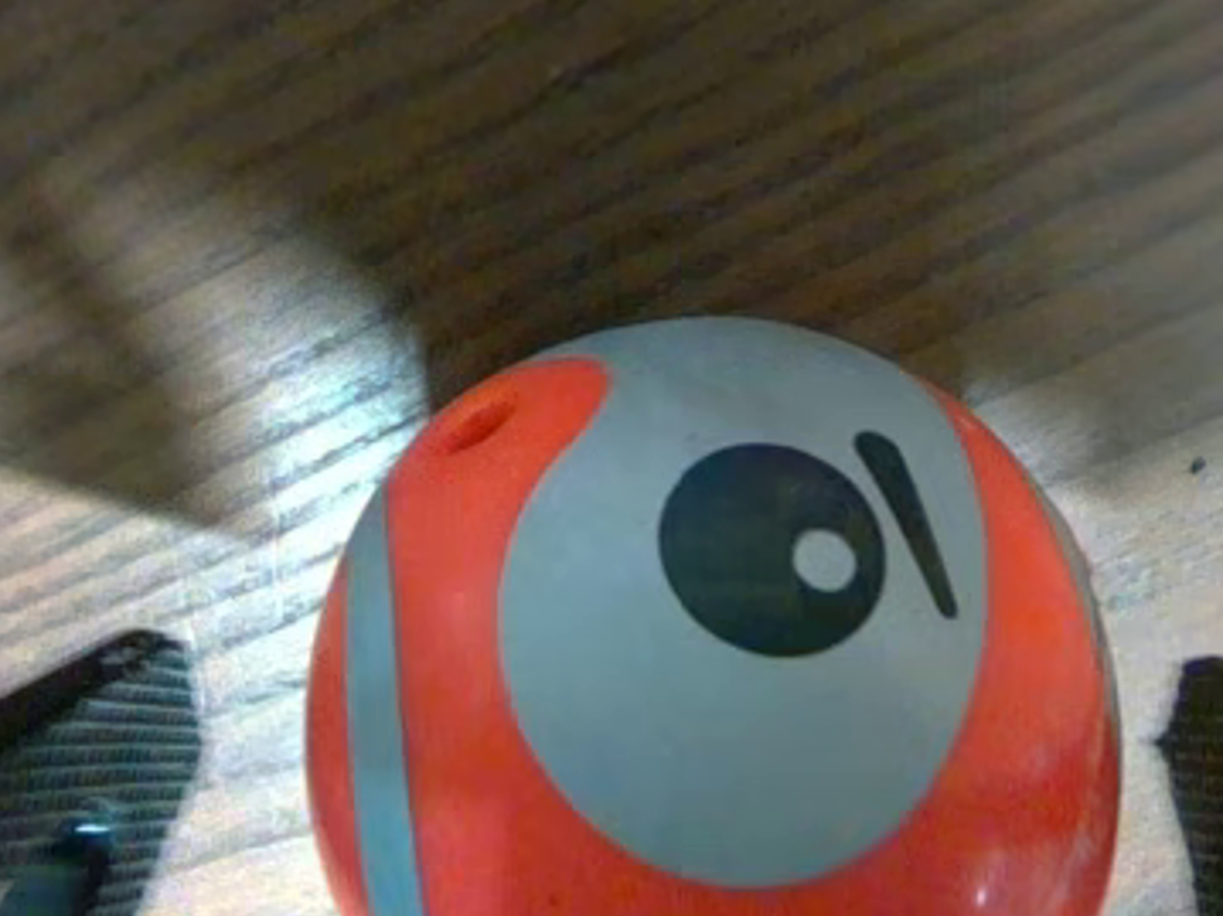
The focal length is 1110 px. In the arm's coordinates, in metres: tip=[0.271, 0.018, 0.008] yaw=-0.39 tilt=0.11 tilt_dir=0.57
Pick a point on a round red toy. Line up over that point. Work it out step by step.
Round red toy: at (717, 686)
Spot straight below the gripper: (656, 587)
Gap right in the image ≈ 0.001 m
Gap up in the image ≈ 0.023 m, after correcting for the viewing angle (in raw pixels, the point is below the landing spot)
Image right, in the arm's axes = (cos(yaw), sin(yaw)) = (cos(-0.39), sin(-0.39)) = (0.925, -0.380)
Image up, in the arm's axes = (-sin(yaw), cos(yaw)) = (0.380, 0.925)
Move = gap right * image right + gap up * image up = 0.001 * (0.925, -0.380) + 0.023 * (0.380, 0.925) = (0.010, 0.021) m
Goal = tip + move = (0.271, 0.018) + (0.010, 0.021) = (0.281, 0.039) m
Distance to move = sqrt(0.010^2 + 0.021^2) = 0.023 m
Lined up before the move (within 0.02 m)? 0.023 >= 0.02, so no
